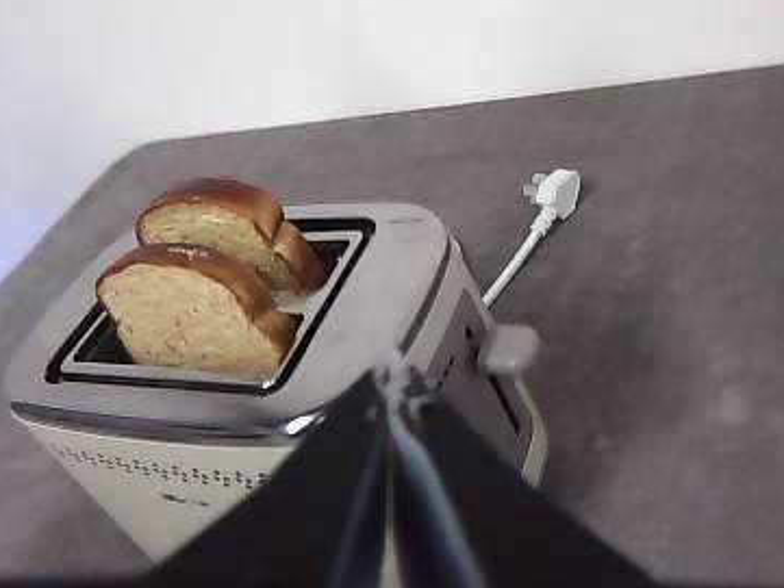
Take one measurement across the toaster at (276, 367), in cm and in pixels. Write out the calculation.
Real span ~ 25.5 cm
Edge pixels: (18, 420), (495, 324)
Span in the image = sqrt((495 - 18)**2 + (420 - 324)**2) = 487 px
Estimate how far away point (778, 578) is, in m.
0.47
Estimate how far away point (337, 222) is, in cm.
51.9
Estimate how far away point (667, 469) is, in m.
0.54
